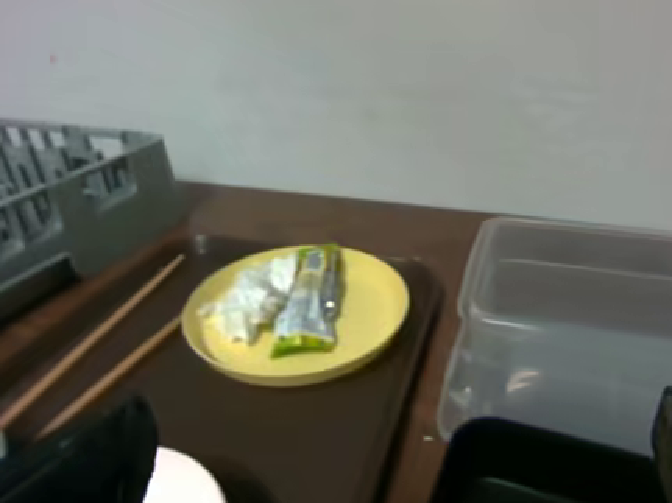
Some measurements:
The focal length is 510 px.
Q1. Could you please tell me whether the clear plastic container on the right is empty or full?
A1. It looks empty.

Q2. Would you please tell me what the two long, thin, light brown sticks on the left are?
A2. They appear to be a pair of wooden chopsticks.

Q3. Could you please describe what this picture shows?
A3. A dark tray on a brown table holds a yellow plate with a crumpled white tissue and a green and silver wrapper on it, along with two wooden sticks and part of a round white item, with a grey basket on the left and a clear plastic container and a black bin on the right.

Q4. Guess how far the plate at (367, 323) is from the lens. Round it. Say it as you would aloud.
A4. sixteen inches

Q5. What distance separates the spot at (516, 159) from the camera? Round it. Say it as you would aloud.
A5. twenty-two inches

